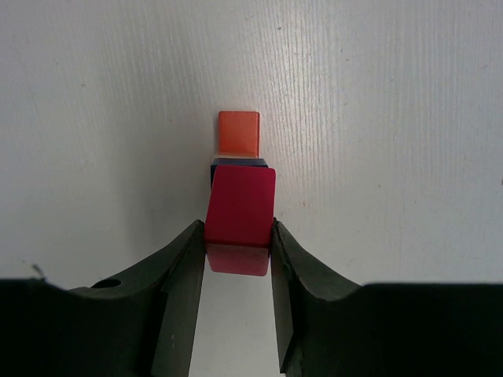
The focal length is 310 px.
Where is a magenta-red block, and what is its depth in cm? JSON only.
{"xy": [240, 216], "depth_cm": 13.9}
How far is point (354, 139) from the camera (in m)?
0.26
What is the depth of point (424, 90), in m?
0.25
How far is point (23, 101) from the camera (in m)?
0.24
